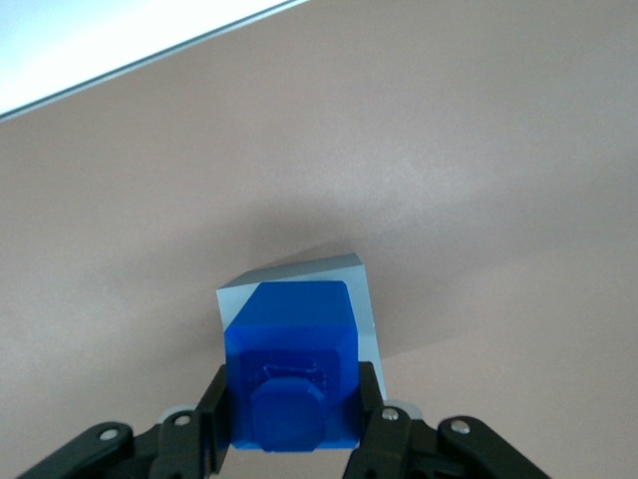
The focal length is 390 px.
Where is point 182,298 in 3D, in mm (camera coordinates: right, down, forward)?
(-115, 48, 313)

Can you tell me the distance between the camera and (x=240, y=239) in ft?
1.013

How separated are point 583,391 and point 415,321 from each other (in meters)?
0.148

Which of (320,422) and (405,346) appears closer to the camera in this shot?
(320,422)

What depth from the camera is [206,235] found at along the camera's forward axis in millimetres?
309

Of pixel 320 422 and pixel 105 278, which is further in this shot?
pixel 105 278

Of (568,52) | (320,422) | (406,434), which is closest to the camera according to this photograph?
(406,434)

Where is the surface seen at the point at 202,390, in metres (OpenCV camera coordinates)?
(-0.100, 0.125, 0.316)

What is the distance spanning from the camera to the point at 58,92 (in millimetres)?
310

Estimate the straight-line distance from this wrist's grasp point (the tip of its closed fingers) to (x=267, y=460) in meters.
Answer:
0.210

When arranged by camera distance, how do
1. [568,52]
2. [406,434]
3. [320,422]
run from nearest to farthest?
[406,434] < [320,422] < [568,52]

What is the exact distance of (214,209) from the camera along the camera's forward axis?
30.8cm

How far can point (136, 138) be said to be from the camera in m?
0.307

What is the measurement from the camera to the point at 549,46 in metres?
0.294

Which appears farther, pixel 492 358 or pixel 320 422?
pixel 492 358

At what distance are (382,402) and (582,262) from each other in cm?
26.7

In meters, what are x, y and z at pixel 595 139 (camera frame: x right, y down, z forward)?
(0.212, -0.078, 0.296)

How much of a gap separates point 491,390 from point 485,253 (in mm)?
111

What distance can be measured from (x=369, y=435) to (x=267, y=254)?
0.731ft

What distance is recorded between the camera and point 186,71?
304 millimetres

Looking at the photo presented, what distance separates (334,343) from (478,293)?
0.694 ft

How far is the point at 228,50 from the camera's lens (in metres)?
0.302

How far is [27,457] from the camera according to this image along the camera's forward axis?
32.3cm

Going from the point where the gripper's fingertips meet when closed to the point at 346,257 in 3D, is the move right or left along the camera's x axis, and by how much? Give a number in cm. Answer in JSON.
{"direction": "right", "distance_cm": 2.7}

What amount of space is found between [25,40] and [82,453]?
13.87 inches

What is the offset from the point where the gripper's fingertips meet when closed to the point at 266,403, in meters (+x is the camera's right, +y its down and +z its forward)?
(-0.008, -0.001, -0.033)

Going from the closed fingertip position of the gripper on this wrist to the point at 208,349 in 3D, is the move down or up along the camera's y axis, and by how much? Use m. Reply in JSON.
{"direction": "down", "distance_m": 0.037}
